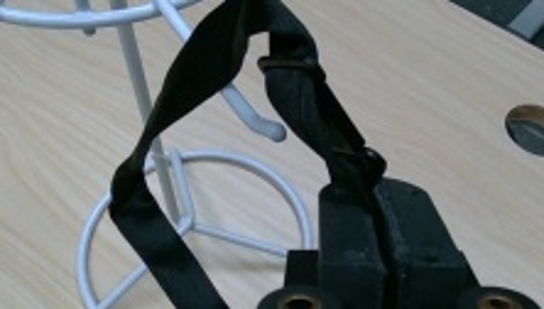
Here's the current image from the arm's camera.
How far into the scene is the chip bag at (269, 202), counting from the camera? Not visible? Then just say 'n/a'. n/a
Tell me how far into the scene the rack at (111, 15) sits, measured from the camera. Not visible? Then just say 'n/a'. 135 millimetres, roughly.
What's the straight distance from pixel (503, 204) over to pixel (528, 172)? Straight line: 35 millimetres.
